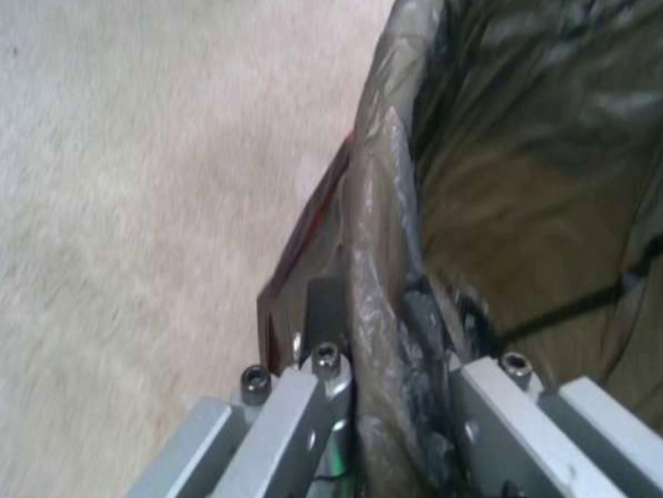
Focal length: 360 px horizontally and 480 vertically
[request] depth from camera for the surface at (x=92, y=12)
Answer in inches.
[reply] Depth: 11.6 in.
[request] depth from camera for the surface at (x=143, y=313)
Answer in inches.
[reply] Depth: 9.8 in.
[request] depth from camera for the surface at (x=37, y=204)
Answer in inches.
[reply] Depth: 9.5 in.
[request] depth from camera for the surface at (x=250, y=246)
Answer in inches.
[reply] Depth: 11.5 in.
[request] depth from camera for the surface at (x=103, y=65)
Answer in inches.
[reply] Depth: 11.3 in.
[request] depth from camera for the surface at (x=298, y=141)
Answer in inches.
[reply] Depth: 13.3 in.
